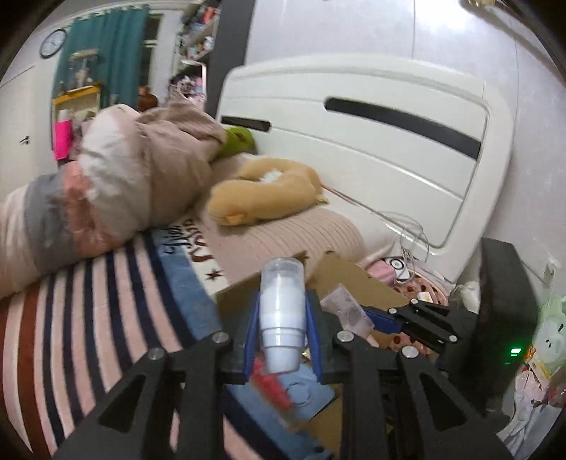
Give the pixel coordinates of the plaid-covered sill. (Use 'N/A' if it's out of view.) N/A
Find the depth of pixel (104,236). Its depth is about 42.1cm.
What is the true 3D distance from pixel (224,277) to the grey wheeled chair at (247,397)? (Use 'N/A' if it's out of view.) N/A
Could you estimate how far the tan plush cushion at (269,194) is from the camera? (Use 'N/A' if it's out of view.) Depth: 49.9cm.
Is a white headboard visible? yep
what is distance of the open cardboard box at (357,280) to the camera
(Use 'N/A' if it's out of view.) Approximately 26.5cm.
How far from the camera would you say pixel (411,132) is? Roughly 46.2cm from the viewpoint.
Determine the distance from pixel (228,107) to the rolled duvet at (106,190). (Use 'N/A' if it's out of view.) Best guess: 101.0cm.
